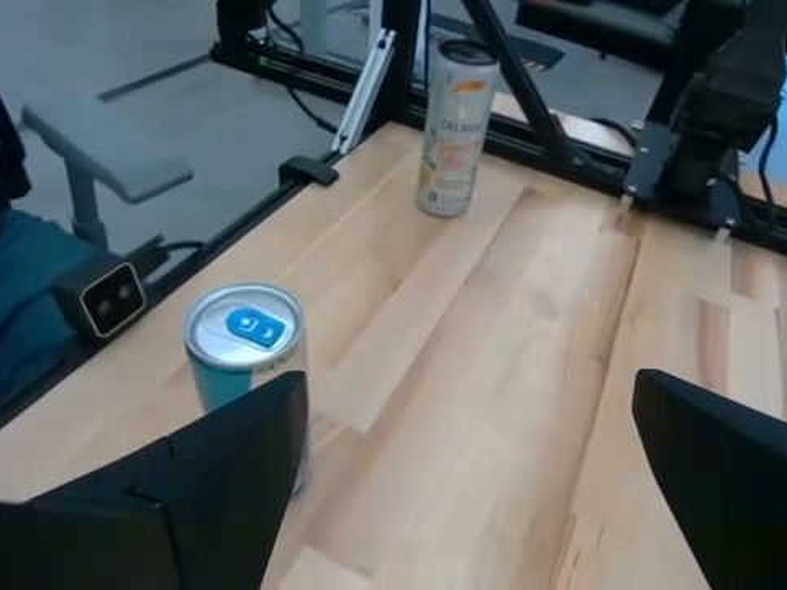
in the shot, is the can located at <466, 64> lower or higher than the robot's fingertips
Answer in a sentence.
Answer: In the shot, the can located at <466, 64> appears higher than the robot's fingertips.
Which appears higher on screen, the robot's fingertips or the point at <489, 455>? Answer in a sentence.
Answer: The robot's fingertips are higher in the camera image.
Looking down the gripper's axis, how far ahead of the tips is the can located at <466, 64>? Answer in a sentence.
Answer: Moving straight along its axis, the tool tip reaches the level of the can located at <466, 64> after 37.6 centimeters.
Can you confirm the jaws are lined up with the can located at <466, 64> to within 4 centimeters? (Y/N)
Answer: N
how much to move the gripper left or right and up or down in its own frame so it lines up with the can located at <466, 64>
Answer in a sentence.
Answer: The alignment correction needed for the can located at <466, 64> in the gripper's own frame is 2.0 centimeters to the right and 8.4 centimeters up.
